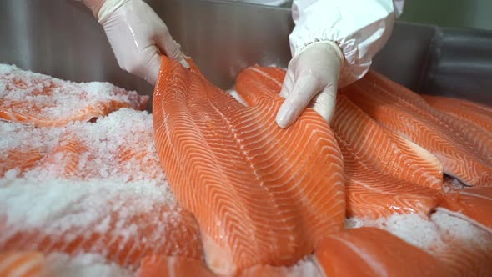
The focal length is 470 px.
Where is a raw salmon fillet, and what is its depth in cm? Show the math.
Position in the image: (366, 158)
Edges: (246, 69), (434, 206)
Apparent size = √((434 - 246)² + (206 - 69)²) = 233 px
Actual size ≈ 39.3 cm
Depth = focal length · actual size / apparent size = 470 · 39.3 / 233 = 79.3 cm
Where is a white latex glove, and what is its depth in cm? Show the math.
Position in the image: (311, 82)
Edges: (286, 127), (332, 42)
Apparent size = √((332 - 286)² + (127 - 42)²) = 97 px
Actual size ≈ 16.4 cm
Depth = focal length · actual size / apparent size = 470 · 16.4 / 97 = 79.5 cm
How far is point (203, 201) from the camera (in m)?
0.622
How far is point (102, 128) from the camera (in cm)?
79.5
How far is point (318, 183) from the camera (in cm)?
66.9
